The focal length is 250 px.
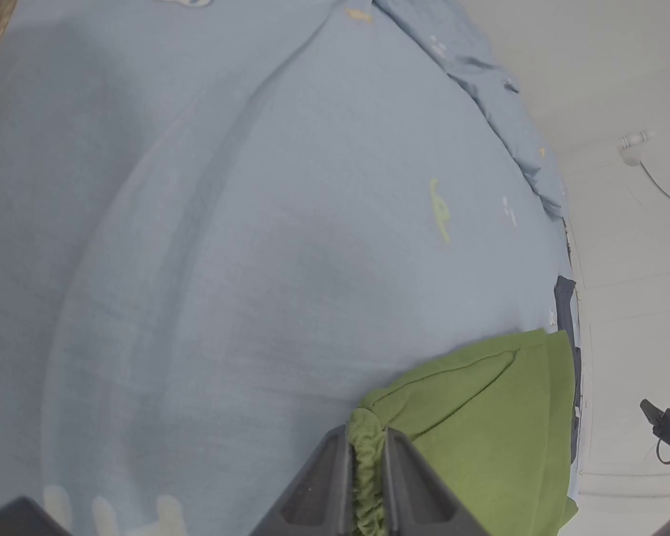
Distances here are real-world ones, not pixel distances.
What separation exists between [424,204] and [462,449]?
6.10 inches

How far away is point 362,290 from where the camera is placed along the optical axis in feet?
0.368

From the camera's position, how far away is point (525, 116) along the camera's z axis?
437 millimetres

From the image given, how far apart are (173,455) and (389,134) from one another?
0.200 m

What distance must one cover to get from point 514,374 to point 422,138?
201mm

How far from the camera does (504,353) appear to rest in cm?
14.9

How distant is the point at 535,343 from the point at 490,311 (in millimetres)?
56

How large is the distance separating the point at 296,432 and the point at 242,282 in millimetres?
56

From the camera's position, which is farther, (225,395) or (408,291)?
(408,291)

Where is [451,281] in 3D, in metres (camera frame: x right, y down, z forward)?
(0.079, 0.008, 0.157)

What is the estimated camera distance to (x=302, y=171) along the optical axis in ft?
0.363

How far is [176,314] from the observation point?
6.9 cm

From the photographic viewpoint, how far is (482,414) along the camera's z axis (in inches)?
4.57

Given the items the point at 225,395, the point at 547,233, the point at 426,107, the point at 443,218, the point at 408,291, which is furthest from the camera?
the point at 547,233

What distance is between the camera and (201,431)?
0.202 ft

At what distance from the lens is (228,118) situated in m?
0.096

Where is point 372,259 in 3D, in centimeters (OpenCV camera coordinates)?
(1.8, -0.4, 12.0)

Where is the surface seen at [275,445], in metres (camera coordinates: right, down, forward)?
(-0.022, 0.059, 0.072)

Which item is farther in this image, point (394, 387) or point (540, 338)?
point (540, 338)

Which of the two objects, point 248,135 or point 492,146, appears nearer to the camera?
point 248,135

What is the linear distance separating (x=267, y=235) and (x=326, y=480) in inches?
3.29

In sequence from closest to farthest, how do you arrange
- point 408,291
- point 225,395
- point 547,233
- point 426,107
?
point 225,395
point 408,291
point 426,107
point 547,233

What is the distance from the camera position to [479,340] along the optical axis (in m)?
0.161
